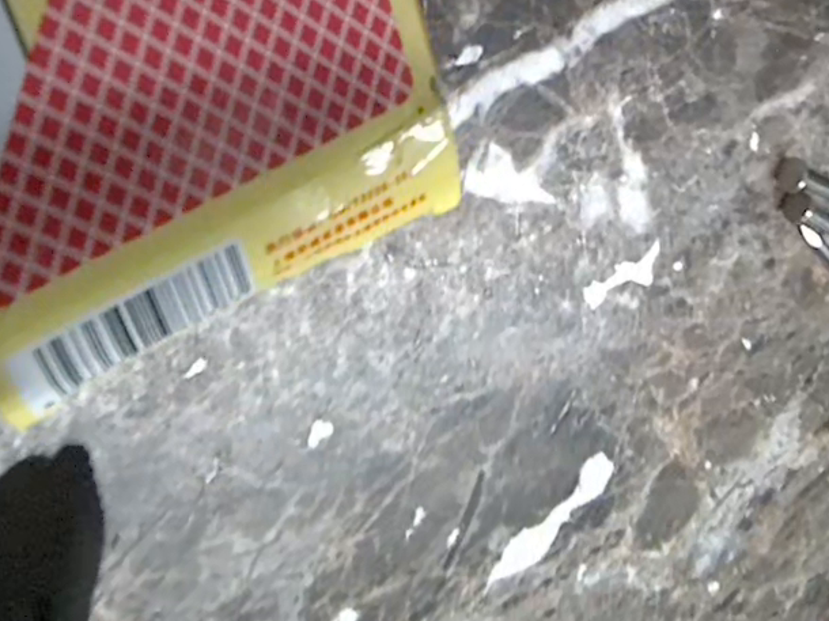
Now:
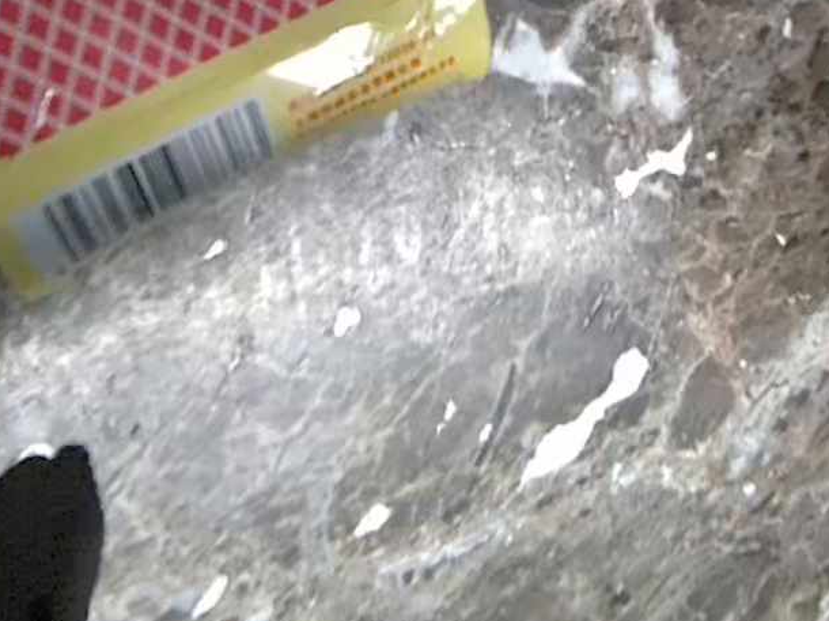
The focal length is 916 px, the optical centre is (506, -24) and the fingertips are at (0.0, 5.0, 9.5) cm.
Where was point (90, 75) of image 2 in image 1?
[81, 228]
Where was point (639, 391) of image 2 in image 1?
[604, 493]
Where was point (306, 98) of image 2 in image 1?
[283, 239]
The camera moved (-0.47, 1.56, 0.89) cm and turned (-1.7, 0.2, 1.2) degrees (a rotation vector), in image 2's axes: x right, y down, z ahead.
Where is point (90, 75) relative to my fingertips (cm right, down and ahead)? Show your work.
In image 1: (81, 228)
Lens distortion: small, but non-square pixels can throw off triangulation
Depth ≈ 10.1 cm
Right of the camera = (x - centre x) × depth / focal length = (90 - 506) × 10.1 / 916 = -4.6 cm
Down from the camera = (y - centre y) × depth / focal length = (75 - (-24)) × 10.1 / 916 = 1.1 cm
From the fingertips = (right, down, depth) - fingertips = (-4.6, 1.1, 10.1) - (0.0, 5.0, 9.5) = (-4.6, -3.9, 0.6) cm
Between the fingers? no
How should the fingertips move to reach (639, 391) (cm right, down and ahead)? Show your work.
In image 1: (604, 493)
Lens distortion: small, but non-square pixels can throw off triangulation
Depth ≈ 17.5 cm
Right of the camera ≈ 2.5 cm
Down from the camera ≈ 7.4 cm
From the fingertips = (right, down, depth) - fingertips = (2.5, 7.4, 17.5) - (0.0, 5.0, 9.5) = (2.5, 2.4, 8.0) cm
Between the fingers? no
